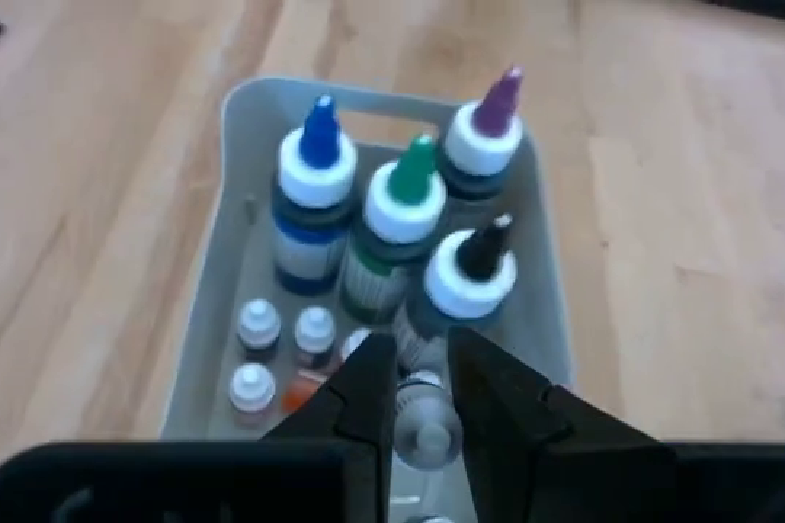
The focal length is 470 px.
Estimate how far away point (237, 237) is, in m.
0.234
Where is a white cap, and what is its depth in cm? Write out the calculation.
Pixel: (252, 387)
Edge pixels: (252, 363), (252, 411)
Span in pixels = 411 - 363 = 48 px
Real span ~ 1.8 cm
Distance from the camera = focal length * real span / span in pixels = 470 * 1.8 / 48 = 17.6 cm
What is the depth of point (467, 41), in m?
0.365
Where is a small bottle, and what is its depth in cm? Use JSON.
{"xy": [391, 241], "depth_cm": 17.2}
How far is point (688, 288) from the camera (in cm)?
28.7
